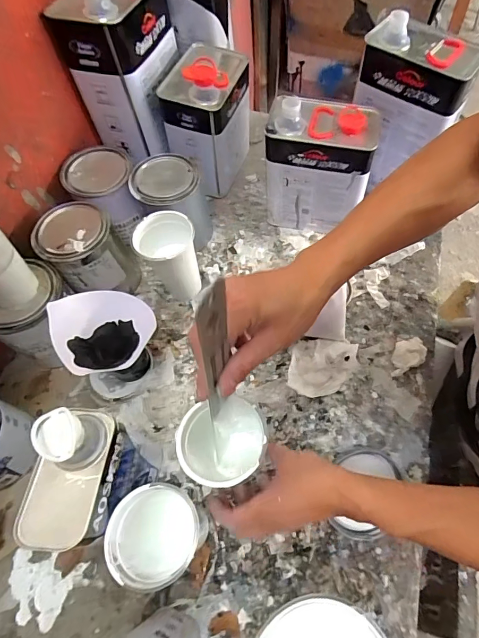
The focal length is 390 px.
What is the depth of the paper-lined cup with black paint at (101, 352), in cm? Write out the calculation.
Edges: (48, 325), (157, 325)
True size: about 14.9 cm
Size in pixels = 157 - 48 = 109 px
Depth = focal length * true size / size in pixels = 390 * 14.9 / 109 = 53.3 cm
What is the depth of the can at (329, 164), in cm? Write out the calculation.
Edges: (321, 101), (321, 233)
True size: about 22.5 cm
Size in pixels = 233 - 101 = 132 px
Depth = focal length * true size / size in pixels = 390 * 22.5 / 132 = 66.5 cm
